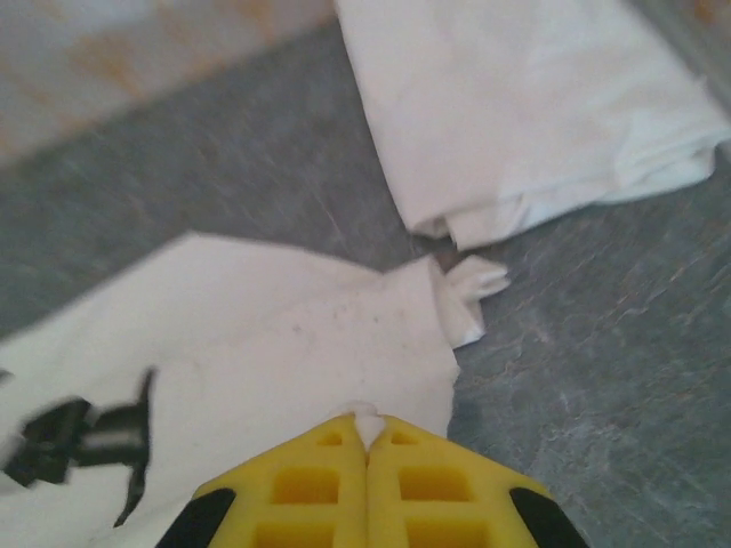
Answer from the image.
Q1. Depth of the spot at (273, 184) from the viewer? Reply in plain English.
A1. In camera coordinates, the spot at (273, 184) has a depth of 14.3 inches.

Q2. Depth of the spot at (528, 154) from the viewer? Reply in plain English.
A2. In camera coordinates, the spot at (528, 154) has a depth of 11.7 inches.

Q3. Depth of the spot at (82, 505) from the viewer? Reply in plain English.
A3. In camera coordinates, the spot at (82, 505) has a depth of 11.4 inches.

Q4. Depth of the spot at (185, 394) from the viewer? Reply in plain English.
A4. In camera coordinates, the spot at (185, 394) has a depth of 12.1 inches.

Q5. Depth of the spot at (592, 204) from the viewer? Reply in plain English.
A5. In camera coordinates, the spot at (592, 204) has a depth of 12.2 inches.

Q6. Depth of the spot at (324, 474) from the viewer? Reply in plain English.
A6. In camera coordinates, the spot at (324, 474) has a depth of 2.8 inches.

